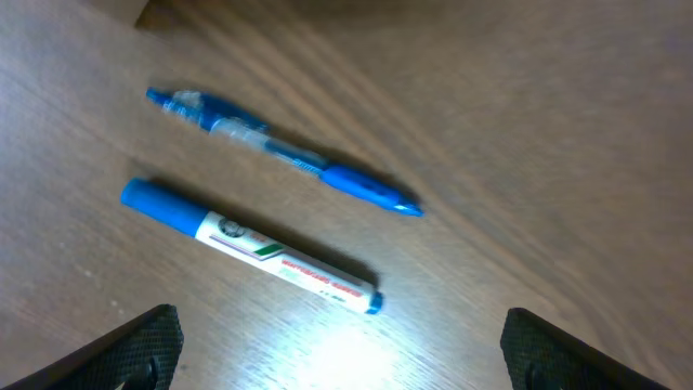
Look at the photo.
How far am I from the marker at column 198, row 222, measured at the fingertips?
10.2 cm.
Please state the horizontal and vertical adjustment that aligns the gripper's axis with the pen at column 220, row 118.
5.8 cm left and 3.5 cm up.
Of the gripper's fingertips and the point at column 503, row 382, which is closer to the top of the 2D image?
The gripper's fingertips.
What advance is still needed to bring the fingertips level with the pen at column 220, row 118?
9.1 cm.
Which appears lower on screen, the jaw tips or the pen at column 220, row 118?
The jaw tips.
